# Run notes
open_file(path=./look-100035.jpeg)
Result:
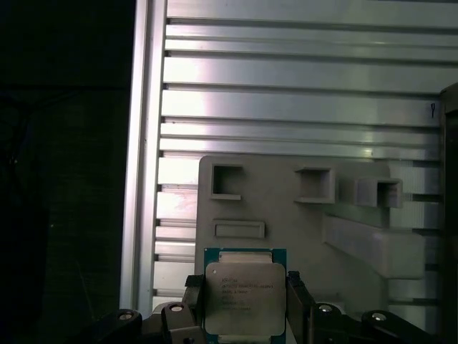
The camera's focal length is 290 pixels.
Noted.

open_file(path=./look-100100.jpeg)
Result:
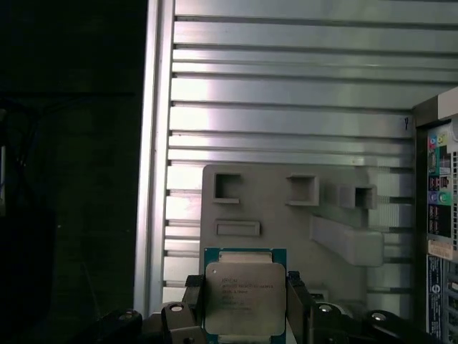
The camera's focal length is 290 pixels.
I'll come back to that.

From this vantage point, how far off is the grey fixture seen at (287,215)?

36.9 centimetres

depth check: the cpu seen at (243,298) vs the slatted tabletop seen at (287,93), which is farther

the slatted tabletop

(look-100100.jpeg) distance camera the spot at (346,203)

34.6 centimetres

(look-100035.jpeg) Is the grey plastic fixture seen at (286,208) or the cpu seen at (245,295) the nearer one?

the cpu

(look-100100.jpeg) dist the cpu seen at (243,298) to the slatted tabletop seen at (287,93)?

30.1 centimetres

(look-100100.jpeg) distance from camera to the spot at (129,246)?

120.8 centimetres

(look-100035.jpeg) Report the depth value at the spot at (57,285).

114.8 centimetres

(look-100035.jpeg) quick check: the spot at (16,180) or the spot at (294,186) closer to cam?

the spot at (294,186)

